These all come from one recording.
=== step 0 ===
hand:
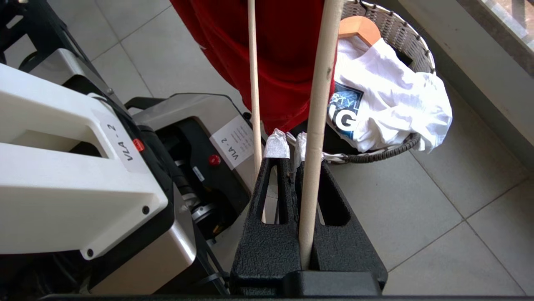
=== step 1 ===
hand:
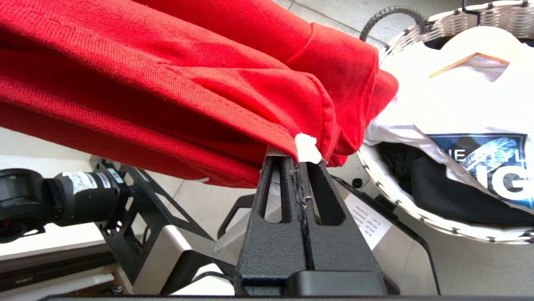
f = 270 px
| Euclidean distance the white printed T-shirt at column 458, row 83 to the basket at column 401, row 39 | 12.7 cm |
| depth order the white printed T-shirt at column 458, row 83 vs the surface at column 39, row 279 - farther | the surface at column 39, row 279 |
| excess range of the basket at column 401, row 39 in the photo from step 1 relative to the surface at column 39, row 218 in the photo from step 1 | 11.0 cm |
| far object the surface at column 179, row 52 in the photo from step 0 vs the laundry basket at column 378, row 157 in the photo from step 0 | the surface at column 179, row 52 in the photo from step 0 |
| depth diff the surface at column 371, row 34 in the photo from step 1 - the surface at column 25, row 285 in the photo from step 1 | -14.0 cm |
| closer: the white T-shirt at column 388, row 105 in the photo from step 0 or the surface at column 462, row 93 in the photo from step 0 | the white T-shirt at column 388, row 105 in the photo from step 0 |
